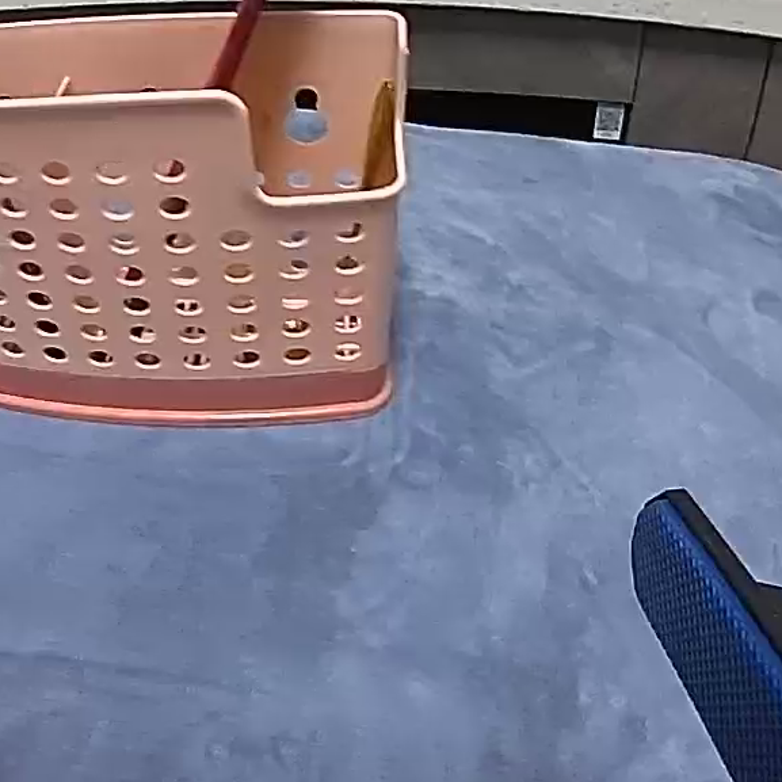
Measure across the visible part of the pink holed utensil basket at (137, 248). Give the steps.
Real size ≈ 15.9 cm
Opposite edges: (134, 16), (134, 422)
Size in pixels = 422 - 16 = 406 px
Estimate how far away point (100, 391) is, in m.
0.330
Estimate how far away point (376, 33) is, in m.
0.291
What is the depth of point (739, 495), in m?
0.291
